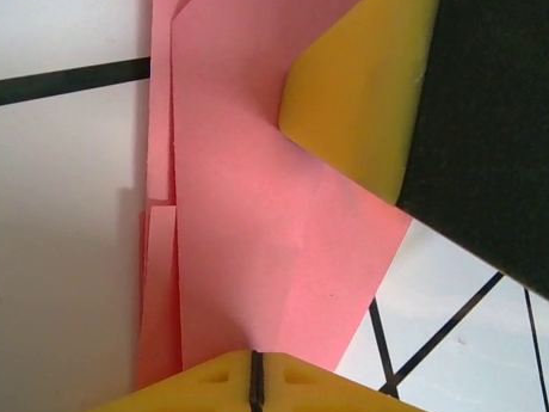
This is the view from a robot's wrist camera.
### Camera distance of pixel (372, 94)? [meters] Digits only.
0.069

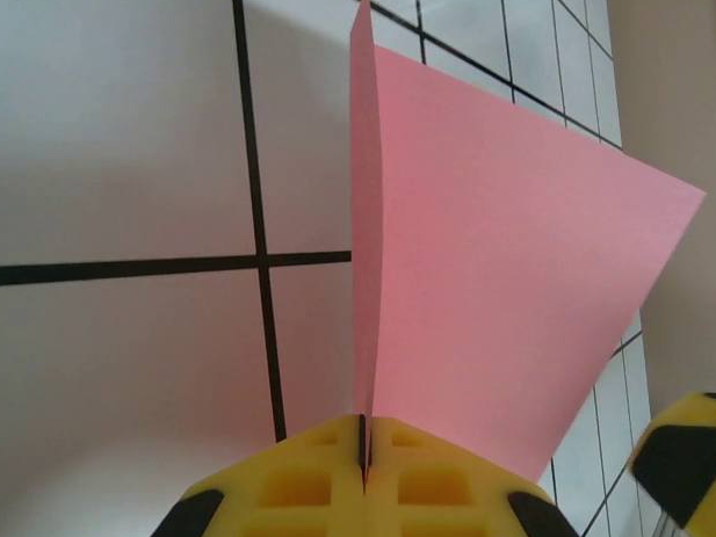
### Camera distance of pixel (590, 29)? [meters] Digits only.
0.441

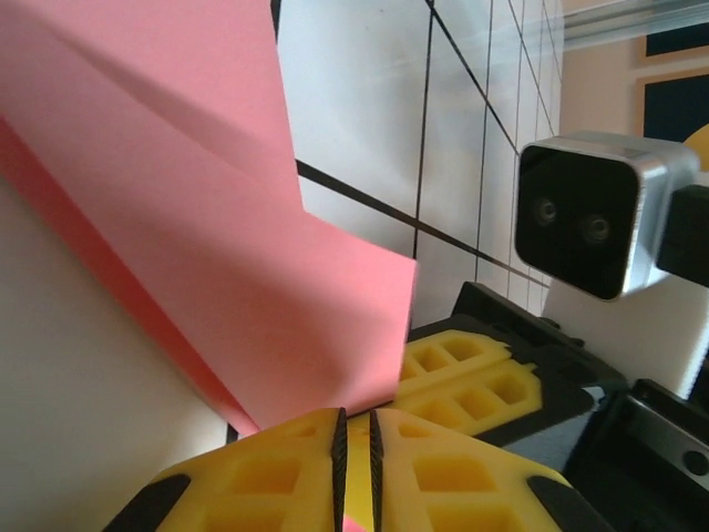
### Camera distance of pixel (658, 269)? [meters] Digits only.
0.121

